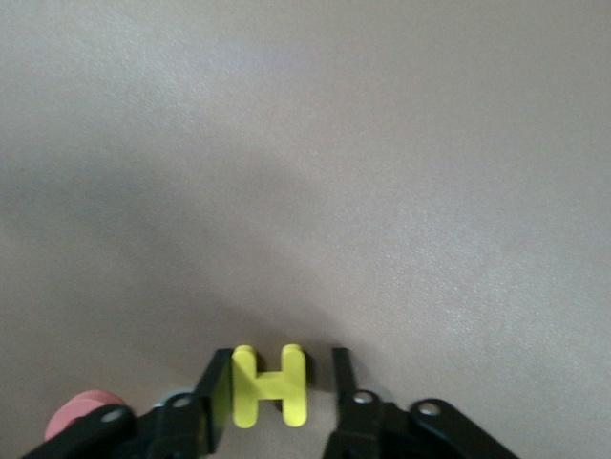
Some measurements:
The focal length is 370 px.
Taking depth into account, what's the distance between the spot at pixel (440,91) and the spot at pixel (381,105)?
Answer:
0.026m
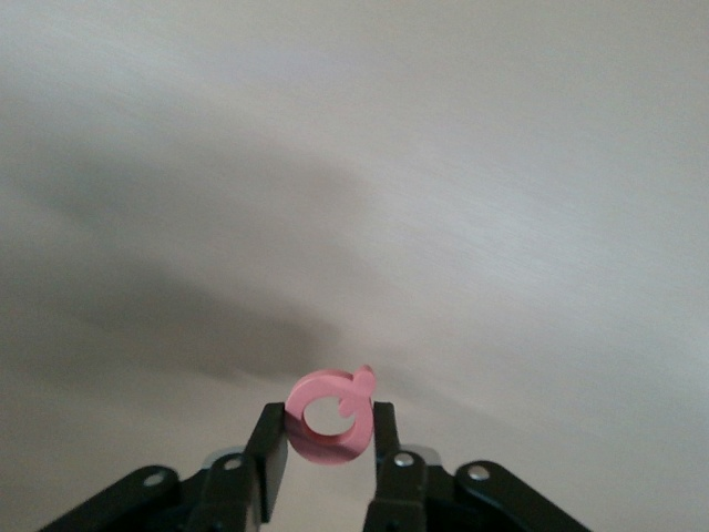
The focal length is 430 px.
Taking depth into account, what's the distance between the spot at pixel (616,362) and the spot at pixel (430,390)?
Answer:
0.094m
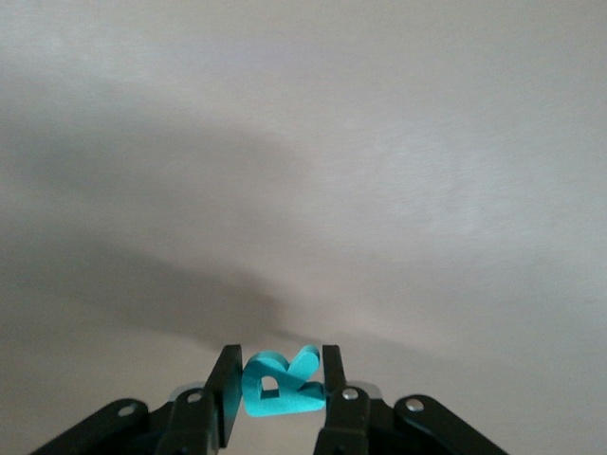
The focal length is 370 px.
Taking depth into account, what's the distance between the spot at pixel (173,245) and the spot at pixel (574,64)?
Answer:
0.218m
